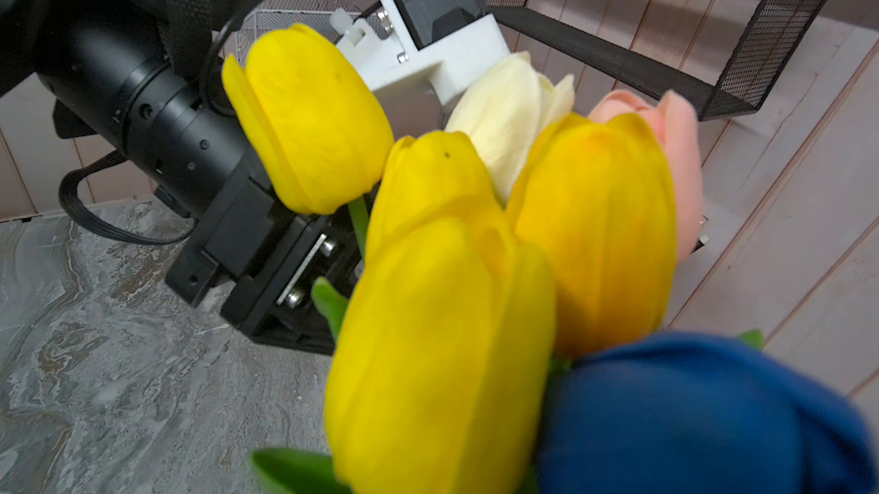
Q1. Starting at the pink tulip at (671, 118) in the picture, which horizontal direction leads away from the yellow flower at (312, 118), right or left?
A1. right

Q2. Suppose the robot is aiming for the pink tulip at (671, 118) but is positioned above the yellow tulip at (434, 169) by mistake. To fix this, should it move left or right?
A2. right

